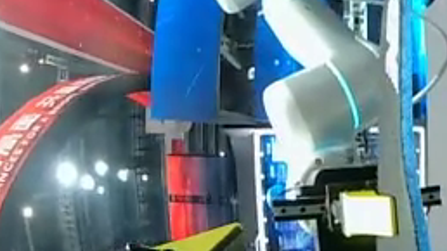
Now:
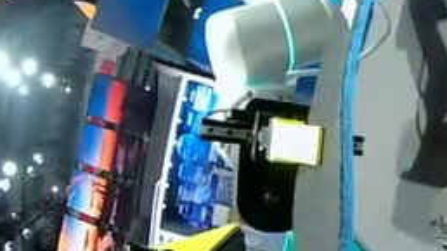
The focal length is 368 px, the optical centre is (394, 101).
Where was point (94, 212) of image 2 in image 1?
out of view
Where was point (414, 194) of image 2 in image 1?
out of view
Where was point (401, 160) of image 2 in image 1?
out of view
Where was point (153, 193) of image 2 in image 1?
out of view
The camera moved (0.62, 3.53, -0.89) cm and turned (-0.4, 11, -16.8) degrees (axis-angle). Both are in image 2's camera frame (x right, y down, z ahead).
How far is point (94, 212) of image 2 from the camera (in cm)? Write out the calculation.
In image 1: out of view, so can't triangulate
Depth ~ 406.1 cm
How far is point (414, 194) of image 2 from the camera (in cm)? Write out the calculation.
In image 1: out of view, so can't triangulate
Depth ~ 58.6 cm
